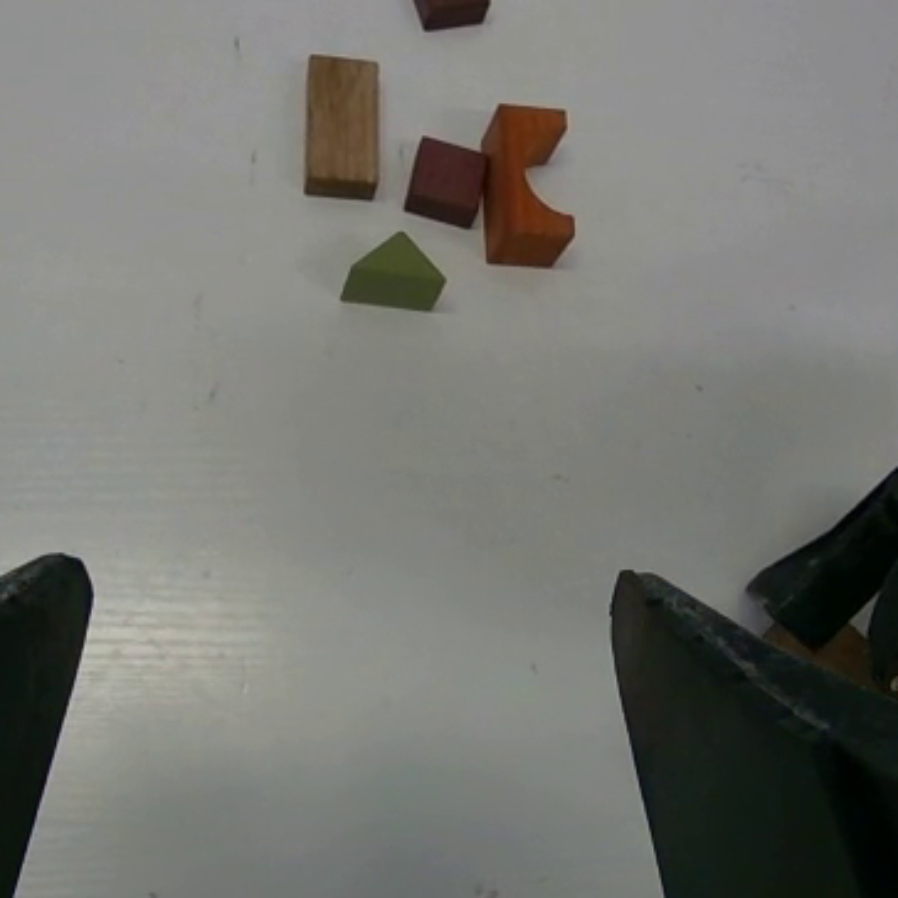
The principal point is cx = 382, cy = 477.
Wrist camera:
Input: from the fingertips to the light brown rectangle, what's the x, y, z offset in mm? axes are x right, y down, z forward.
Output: (-11, -162, 250)
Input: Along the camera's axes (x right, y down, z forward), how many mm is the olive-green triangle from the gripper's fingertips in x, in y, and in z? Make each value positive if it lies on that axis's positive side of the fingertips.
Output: (10, -95, 224)
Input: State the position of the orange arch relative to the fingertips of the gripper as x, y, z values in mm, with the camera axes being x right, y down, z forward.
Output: (61, -133, 242)
